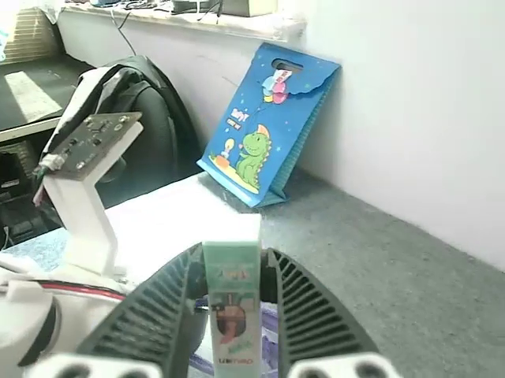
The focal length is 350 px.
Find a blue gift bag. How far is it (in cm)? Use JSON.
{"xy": [263, 126], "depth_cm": 60.9}
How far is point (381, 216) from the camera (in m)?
0.56
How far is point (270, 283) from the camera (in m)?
0.12
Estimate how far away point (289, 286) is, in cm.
10.5
